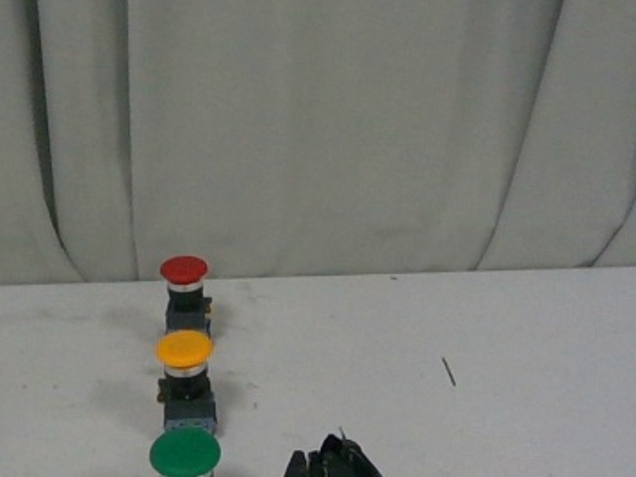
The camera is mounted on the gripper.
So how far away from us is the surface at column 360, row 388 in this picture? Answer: 54.9 cm.
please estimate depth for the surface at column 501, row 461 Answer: Looks like 48.3 cm.
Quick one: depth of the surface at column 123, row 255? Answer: The camera is 67.0 cm from the surface at column 123, row 255.
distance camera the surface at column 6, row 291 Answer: 66.5 cm from the camera.
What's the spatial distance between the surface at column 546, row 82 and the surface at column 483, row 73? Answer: Looks like 4.9 cm.
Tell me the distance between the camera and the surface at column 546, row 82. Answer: About 60.9 cm from the camera.
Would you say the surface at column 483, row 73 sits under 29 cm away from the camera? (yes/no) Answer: no
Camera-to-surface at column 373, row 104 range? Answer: Approximately 61.1 cm.
